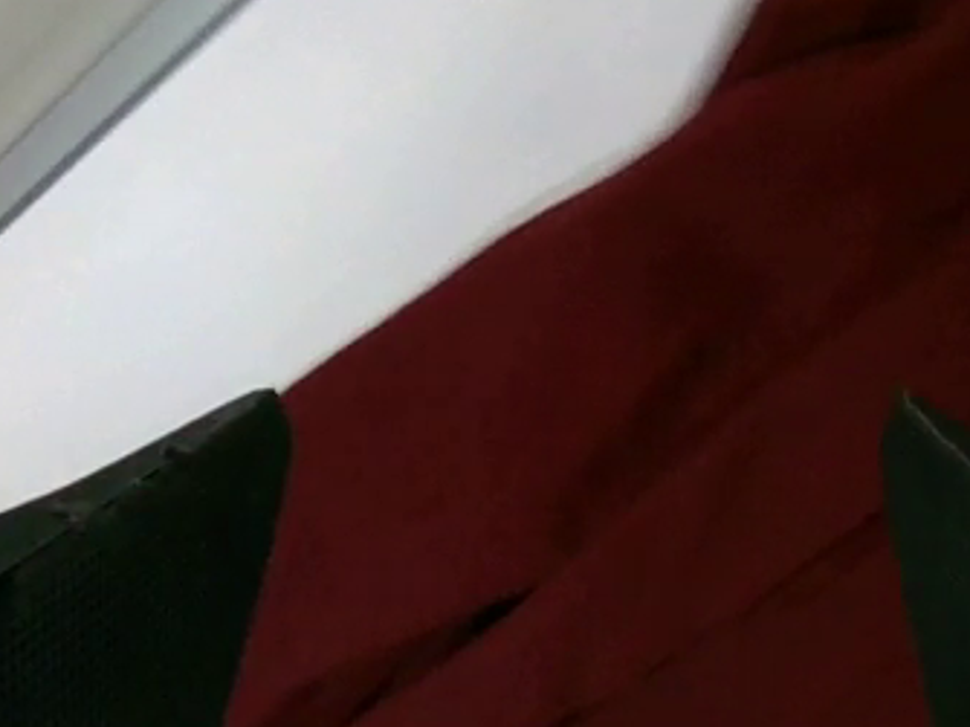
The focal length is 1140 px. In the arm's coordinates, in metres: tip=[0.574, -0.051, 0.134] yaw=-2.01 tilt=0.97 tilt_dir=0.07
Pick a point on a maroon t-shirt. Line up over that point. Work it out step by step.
Maroon t-shirt: pixel (832, 427)
Going straight down, the gripper lands at: (899, 339)
Error right in the picture ≈ -0.015 m
Error up in the picture ≈ -0.020 m
Picture right, in the arm's axes = (cos(yaw), sin(yaw)) = (cos(-2.01), sin(-2.01)) = (-0.425, -0.905)
Picture up, in the arm's axes = (-sin(yaw), cos(yaw)) = (0.905, -0.425)
Move = error right × picture right + error up × picture up = -0.015 × (-0.425, -0.905) + (-0.020) × (0.905, -0.425) = (-0.012, 0.022) m
Target = tip + move = (0.574, -0.051) + (-0.012, 0.022) = (0.562, -0.029) m
Length of the move = √((-0.012)² + 0.022²) = 0.025 m
Already lined up (within 0.02 m)? 0.025 ≥ 0.02, so no
